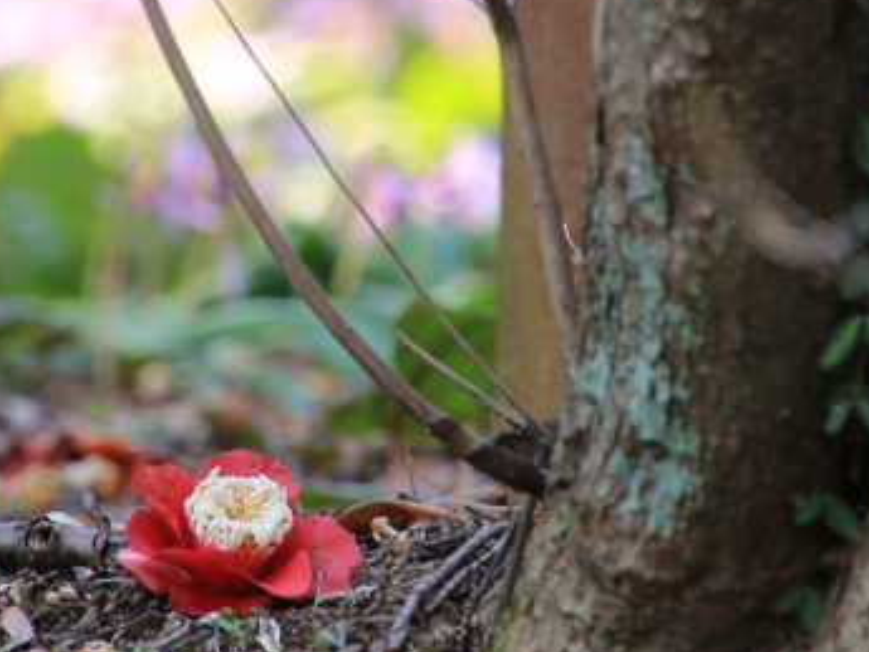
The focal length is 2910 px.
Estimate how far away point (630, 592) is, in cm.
82.2
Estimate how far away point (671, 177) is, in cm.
79.6
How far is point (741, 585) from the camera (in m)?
0.822
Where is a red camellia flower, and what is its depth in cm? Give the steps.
Location: (232, 537)
Endpoints: (127, 524), (358, 555)
Span in the image = √((358 - 127)² + (555 - 524)²) = 233 px
Physical span ≈ 7.5 cm
Distance from the camera = focal length × physical span / span in the image = 2910 × 7.5 / 233 = 93.7 cm
